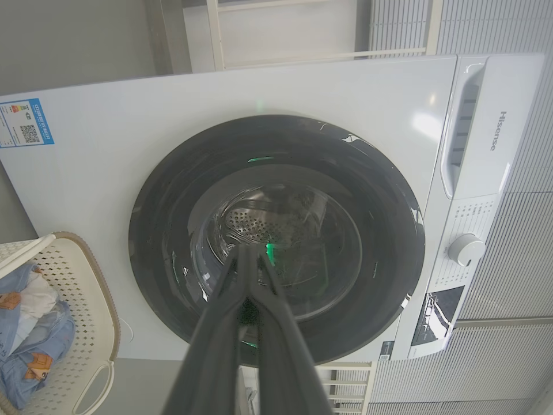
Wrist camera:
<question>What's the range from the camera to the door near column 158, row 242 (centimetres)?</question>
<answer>Approximately 43.8 centimetres</answer>
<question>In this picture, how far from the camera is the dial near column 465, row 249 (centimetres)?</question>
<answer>Approximately 50.1 centimetres</answer>
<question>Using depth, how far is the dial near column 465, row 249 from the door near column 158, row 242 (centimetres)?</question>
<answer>Approximately 51.6 centimetres</answer>
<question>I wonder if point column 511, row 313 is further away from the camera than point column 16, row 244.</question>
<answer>Yes</answer>
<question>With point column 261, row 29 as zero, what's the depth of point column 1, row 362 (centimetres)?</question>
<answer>Approximately -89.0 centimetres</answer>
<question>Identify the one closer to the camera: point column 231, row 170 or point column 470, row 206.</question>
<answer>Point column 231, row 170</answer>
